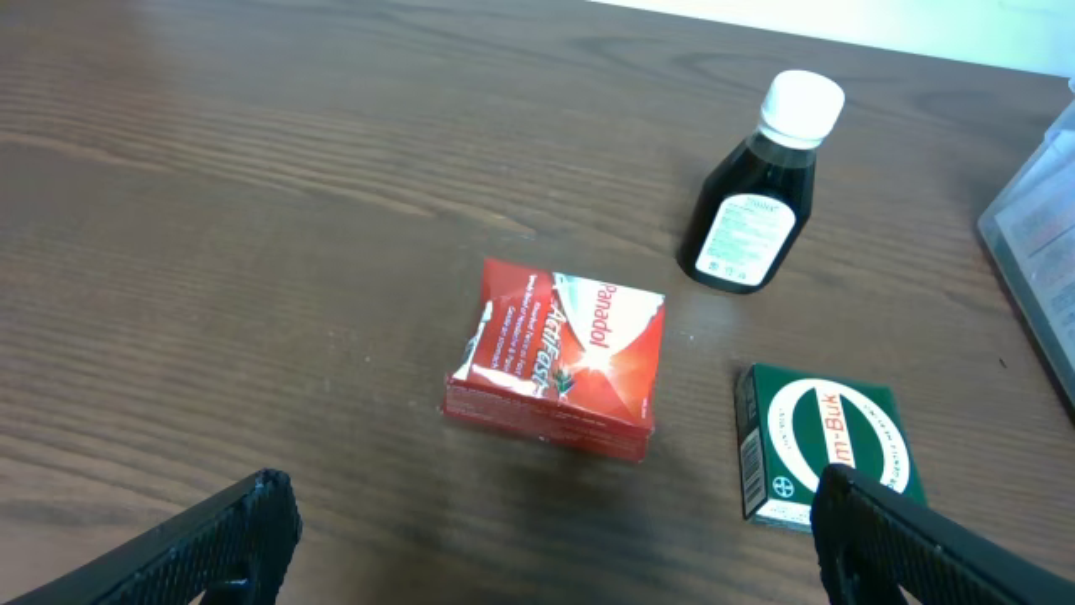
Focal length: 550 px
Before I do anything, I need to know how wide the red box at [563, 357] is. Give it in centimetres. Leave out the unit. 8
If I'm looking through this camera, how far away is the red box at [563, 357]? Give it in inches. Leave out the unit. 9
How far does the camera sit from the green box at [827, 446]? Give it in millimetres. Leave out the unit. 214
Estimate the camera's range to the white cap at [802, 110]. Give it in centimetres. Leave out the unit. 23
